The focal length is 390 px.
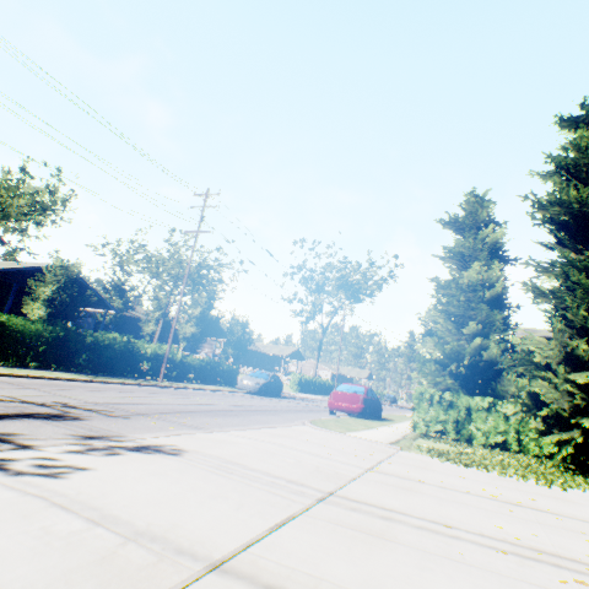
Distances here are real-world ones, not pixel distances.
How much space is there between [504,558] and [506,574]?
441 millimetres

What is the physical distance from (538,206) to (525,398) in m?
6.35

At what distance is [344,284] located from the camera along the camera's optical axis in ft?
186

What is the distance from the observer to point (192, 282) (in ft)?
105

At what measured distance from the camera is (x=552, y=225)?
13.3 meters

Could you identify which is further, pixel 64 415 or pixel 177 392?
pixel 177 392

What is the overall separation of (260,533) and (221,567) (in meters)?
0.74

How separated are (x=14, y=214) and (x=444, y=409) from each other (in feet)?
70.8

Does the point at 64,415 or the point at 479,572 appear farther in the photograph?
the point at 64,415

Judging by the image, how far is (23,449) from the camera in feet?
16.2

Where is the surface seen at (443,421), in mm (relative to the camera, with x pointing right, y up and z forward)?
(5825, -4884, 15735)

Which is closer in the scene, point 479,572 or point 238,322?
point 479,572

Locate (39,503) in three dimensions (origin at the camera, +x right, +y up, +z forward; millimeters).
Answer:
(-2052, -1671, 3362)

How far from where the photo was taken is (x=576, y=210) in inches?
490

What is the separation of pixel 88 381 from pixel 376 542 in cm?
1541

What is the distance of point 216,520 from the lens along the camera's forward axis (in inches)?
147

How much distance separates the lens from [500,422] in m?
15.0

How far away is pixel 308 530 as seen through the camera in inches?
154

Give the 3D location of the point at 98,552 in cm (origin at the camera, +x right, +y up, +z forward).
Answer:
(-131, -171, 281)

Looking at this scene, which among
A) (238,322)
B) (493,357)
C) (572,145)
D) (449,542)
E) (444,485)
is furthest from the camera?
(238,322)

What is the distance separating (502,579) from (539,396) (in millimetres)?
10154

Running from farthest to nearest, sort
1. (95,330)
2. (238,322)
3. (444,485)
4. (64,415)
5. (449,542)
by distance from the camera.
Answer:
(95,330) > (238,322) > (64,415) > (444,485) > (449,542)

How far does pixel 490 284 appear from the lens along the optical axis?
1864 centimetres
